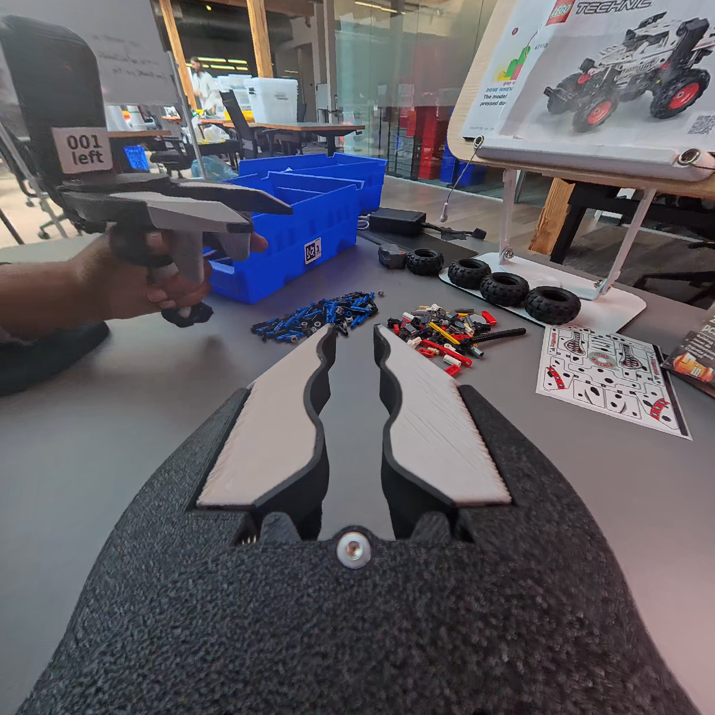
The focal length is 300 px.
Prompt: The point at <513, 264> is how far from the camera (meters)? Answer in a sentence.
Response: In this image, the depth of the point at <513, 264> is roughly 0.463 m.

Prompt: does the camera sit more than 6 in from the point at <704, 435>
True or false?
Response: true

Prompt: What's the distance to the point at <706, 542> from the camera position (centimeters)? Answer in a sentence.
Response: From the lens, the point at <706, 542> is about 17.1 cm away.

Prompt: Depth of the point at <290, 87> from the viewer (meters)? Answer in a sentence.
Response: The point at <290, 87> has a depth from the camera of 3.710 m.

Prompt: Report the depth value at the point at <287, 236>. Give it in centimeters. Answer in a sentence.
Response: From the lens, the point at <287, 236> is about 38.9 cm away.

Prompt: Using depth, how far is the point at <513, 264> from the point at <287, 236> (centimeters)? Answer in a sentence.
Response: The segment joining the point at <513, 264> and the point at <287, 236> has a length of 34.0 cm.

